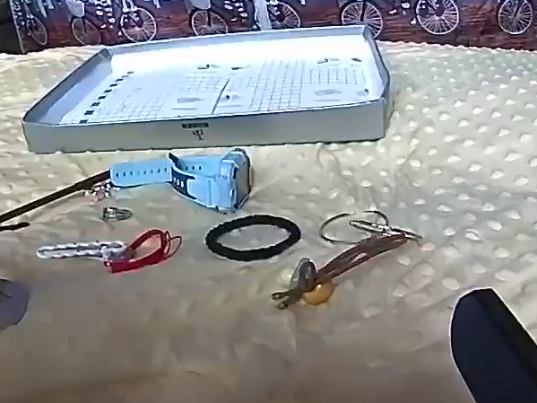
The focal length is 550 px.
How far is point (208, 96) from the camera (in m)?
0.60
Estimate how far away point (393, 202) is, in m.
0.37
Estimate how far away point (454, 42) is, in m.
1.15
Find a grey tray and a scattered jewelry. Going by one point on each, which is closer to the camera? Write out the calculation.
Grey tray: at (210, 133), depth: about 48.3 cm
Scattered jewelry: at (255, 237), depth: about 34.6 cm
Comparison: 34.6 < 48.3
Answer: scattered jewelry
